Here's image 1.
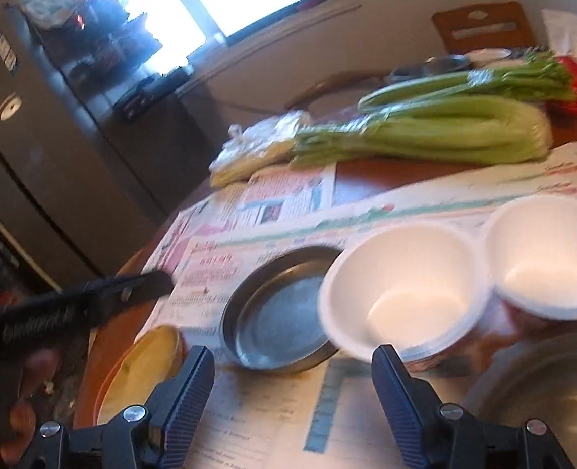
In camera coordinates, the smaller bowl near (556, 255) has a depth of 0.169 m.
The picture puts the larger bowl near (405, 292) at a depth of 0.230 m.
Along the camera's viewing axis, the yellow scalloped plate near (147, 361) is 0.302 m out.
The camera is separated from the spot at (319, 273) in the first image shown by 0.300 m.
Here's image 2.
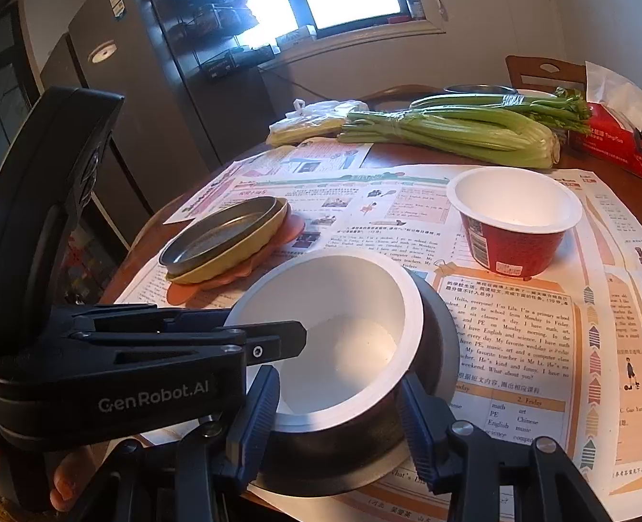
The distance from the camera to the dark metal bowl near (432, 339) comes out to 0.124 m.
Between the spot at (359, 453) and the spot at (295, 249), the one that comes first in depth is the spot at (359, 453).
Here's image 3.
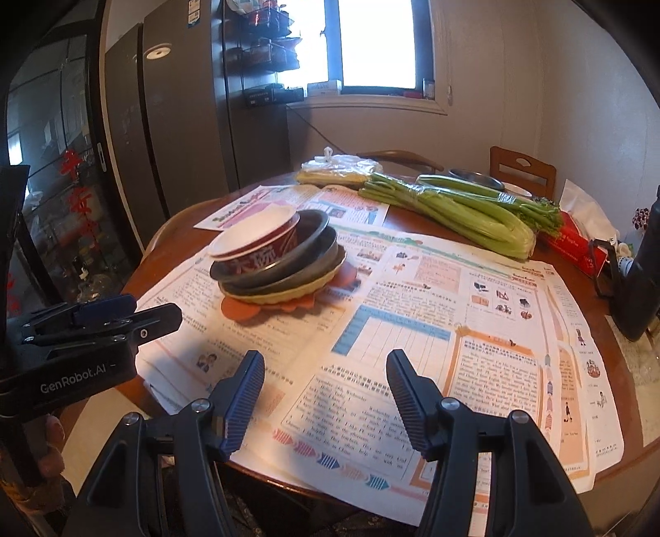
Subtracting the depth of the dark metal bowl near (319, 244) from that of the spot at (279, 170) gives 1.081 m.
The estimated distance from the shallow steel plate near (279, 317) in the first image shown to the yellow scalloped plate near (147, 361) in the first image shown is 0.165 m.
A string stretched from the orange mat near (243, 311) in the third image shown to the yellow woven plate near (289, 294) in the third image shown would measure 0.056 m.
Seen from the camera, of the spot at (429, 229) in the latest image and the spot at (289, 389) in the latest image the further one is the spot at (429, 229) in the latest image.
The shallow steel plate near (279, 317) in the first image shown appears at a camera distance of 0.283 m.
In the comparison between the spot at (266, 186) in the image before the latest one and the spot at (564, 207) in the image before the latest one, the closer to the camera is the spot at (564, 207) in the image before the latest one.
